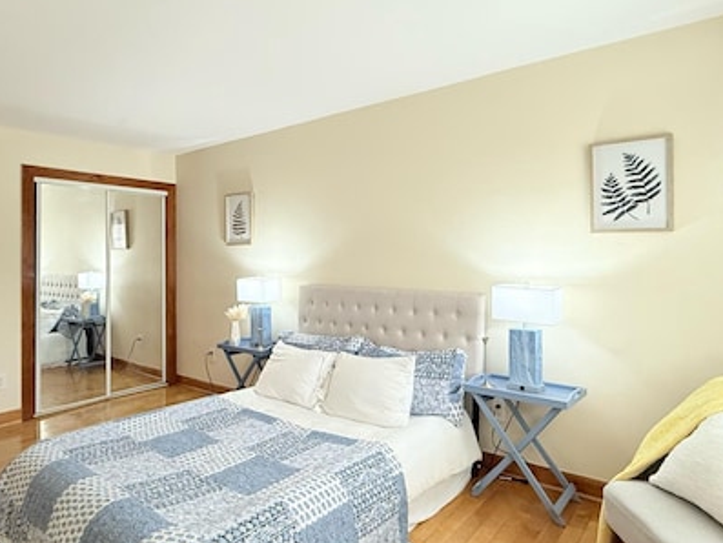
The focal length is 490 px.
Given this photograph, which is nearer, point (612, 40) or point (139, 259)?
point (612, 40)

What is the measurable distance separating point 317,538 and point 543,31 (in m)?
2.55

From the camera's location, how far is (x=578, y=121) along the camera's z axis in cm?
274

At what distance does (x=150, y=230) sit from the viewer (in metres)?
5.13

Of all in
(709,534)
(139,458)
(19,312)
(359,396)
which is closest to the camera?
(709,534)

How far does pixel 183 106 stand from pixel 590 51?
2.77m

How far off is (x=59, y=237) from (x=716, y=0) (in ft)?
16.4

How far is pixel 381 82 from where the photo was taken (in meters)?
3.21

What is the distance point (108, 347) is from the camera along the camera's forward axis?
4.82m

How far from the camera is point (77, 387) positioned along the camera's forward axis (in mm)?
4698

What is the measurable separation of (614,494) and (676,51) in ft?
7.02

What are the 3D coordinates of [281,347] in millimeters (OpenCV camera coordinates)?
(-558, 524, 3499)

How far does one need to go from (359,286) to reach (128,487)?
6.84 ft

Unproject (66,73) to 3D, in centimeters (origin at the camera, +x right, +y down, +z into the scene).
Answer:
(-177, -119, 294)

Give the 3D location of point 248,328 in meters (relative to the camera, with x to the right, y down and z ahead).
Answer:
(-1.07, 0.54, 4.75)

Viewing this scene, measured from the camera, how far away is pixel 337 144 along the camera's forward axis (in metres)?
3.89

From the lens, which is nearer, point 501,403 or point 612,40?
point 612,40

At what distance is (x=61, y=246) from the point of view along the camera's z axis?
4.49 meters

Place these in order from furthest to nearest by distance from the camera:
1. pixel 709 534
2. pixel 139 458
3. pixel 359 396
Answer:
pixel 359 396
pixel 139 458
pixel 709 534

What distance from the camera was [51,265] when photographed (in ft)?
14.6

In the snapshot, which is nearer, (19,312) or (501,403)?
(501,403)

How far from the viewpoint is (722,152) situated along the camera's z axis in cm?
235

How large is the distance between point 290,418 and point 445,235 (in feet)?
4.97
